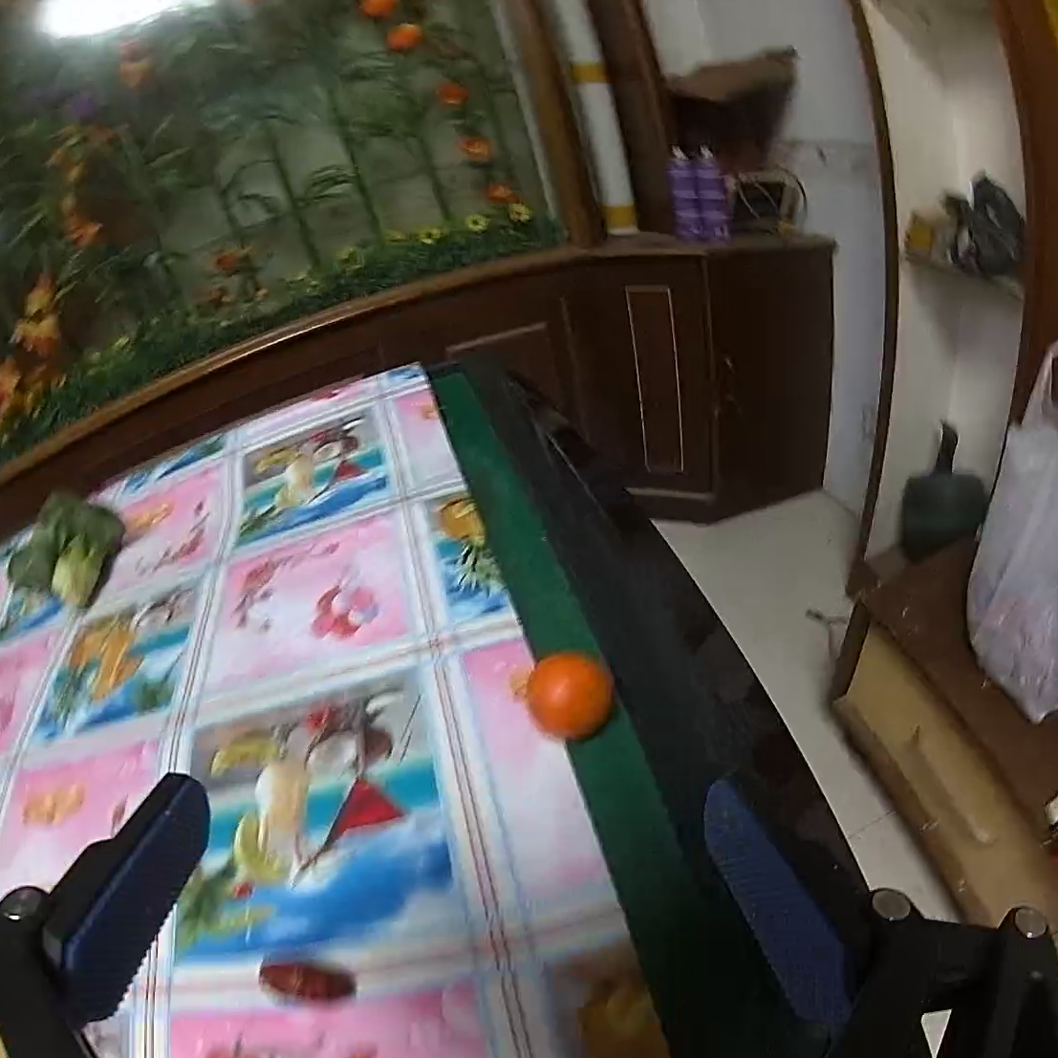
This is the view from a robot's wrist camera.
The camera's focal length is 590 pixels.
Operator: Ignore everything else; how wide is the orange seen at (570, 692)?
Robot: roughly 33 mm
